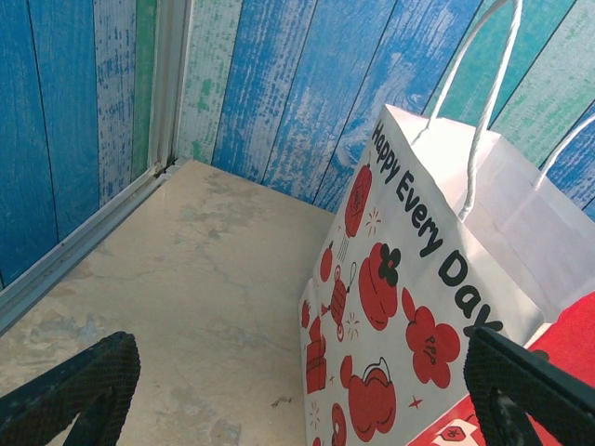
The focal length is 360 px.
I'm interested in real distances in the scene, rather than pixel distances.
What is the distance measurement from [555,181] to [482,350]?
0.563 metres

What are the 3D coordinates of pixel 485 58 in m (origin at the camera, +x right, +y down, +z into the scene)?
(0.241, -0.214, 0.464)

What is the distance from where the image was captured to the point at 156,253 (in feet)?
1.448

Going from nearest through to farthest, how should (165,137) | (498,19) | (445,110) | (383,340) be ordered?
(383,340), (498,19), (445,110), (165,137)

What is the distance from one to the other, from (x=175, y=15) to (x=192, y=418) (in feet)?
1.606

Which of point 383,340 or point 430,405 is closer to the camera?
point 430,405

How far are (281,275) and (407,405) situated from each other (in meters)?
0.290

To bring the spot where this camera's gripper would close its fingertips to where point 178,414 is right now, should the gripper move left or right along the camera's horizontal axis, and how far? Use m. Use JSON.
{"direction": "left", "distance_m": 0.106}

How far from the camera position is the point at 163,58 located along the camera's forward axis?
20.30 inches

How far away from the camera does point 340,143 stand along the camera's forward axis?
0.568 meters

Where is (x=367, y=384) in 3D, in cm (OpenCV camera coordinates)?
(4.6, 10.7, 24.0)

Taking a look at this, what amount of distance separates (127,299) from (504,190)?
0.375m

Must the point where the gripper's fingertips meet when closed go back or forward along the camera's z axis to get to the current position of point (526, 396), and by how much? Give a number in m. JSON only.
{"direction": "back", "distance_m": 0.025}

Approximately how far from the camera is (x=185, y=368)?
1.142 feet

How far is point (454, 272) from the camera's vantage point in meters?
0.174

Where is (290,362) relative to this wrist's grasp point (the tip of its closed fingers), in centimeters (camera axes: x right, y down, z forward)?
(-1.0, 11.5, 29.0)

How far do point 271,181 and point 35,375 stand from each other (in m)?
0.421

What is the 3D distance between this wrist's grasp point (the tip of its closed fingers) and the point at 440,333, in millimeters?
111

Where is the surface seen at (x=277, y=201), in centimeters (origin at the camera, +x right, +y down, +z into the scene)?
(-3.5, -3.6, 59.6)

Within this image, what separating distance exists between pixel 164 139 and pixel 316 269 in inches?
14.64

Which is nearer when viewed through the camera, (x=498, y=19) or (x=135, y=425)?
(x=135, y=425)

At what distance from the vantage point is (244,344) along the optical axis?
385mm

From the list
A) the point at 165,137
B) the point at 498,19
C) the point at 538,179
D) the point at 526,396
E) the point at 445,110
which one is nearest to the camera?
the point at 526,396

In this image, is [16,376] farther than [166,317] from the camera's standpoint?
No

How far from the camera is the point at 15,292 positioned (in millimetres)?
377

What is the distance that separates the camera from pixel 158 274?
16.49 inches

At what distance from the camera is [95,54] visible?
394mm
